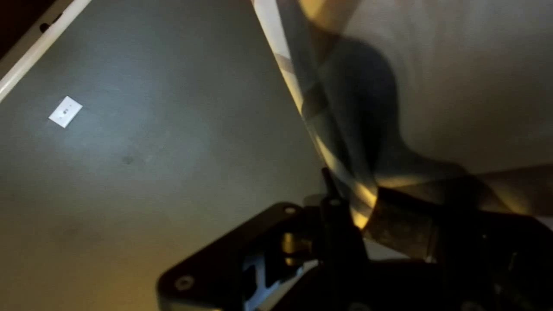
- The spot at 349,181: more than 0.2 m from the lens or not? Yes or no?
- no
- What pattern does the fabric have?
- The pale fabric has darker stripes or bands on it.
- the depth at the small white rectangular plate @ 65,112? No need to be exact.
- It's 1.3 m away.
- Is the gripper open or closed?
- It's too dark around the gripper to tell whether it is open or closed.
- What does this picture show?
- A dark gripper reaches toward pale fabric with darker bands, beside a plain grey surface that has a small white rectangular plate on it.
